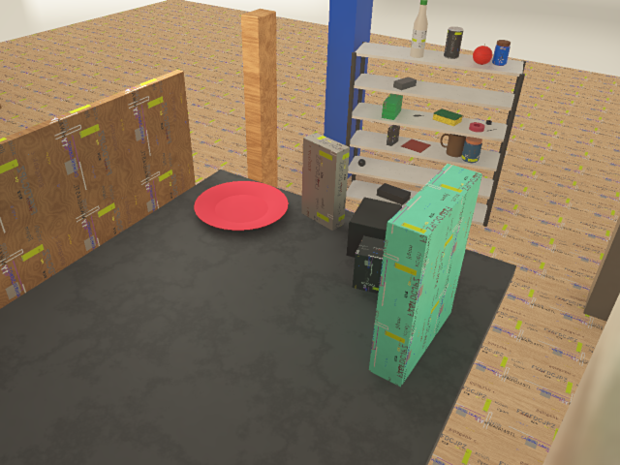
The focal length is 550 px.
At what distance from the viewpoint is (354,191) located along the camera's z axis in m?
2.898

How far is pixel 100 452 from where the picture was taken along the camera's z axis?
733 mm

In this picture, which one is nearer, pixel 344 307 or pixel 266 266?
pixel 344 307

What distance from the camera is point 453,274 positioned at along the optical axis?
88.7cm

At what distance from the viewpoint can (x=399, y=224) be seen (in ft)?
2.297

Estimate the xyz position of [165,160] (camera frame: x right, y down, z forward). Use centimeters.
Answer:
(-35.4, -17.6, 135.3)

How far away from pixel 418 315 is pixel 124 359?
1.504 feet

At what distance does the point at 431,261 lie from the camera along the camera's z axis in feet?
2.417

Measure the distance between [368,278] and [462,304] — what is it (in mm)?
175

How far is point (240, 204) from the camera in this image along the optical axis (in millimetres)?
1247

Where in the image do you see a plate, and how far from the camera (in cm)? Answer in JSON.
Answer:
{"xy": [240, 205], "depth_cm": 124.4}

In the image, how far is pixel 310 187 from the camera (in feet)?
3.849

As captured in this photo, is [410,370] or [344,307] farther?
[344,307]

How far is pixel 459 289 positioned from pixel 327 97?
6.365 feet

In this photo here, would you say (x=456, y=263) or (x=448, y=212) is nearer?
(x=448, y=212)

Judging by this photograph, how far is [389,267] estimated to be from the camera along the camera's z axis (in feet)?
2.420

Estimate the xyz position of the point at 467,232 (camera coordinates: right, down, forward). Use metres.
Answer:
(0.246, -0.001, 0.865)

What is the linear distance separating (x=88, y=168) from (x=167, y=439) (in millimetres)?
637

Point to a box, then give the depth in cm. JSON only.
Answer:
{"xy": [325, 180], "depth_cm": 113.1}
